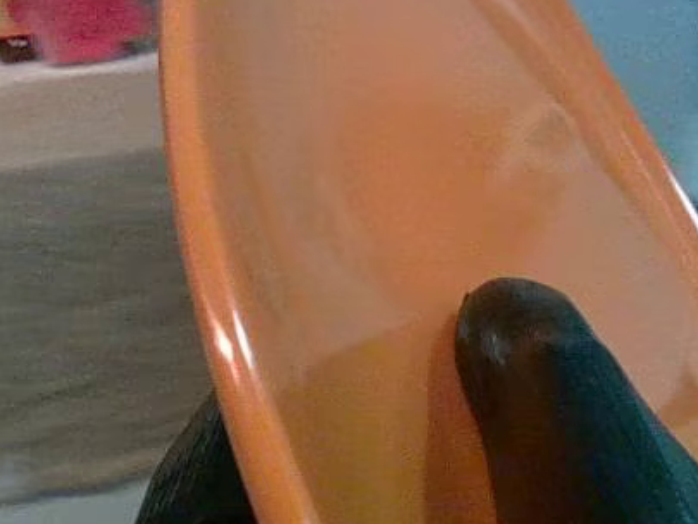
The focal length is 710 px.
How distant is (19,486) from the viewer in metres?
0.380

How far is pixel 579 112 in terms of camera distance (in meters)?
0.199

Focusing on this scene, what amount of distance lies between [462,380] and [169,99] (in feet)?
0.178

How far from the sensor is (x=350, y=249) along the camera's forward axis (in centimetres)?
9.8

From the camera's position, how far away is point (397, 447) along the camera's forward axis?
8.5cm

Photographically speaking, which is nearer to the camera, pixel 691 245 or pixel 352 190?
pixel 352 190

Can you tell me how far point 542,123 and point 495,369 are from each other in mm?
107

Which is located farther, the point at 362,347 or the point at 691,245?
the point at 691,245

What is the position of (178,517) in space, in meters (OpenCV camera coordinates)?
(-0.016, 0.024, 0.065)

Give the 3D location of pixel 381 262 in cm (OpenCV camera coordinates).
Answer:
(0.5, 0.0, 10.2)

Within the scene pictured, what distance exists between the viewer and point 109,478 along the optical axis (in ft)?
1.263

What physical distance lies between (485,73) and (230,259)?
0.367ft

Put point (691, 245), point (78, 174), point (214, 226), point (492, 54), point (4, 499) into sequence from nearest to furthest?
1. point (214, 226)
2. point (492, 54)
3. point (691, 245)
4. point (78, 174)
5. point (4, 499)

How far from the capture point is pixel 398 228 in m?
0.109

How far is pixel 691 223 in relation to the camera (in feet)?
0.711

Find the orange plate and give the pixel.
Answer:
(380, 185)

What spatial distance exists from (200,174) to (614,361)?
48 millimetres

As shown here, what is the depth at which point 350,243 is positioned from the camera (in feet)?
0.322
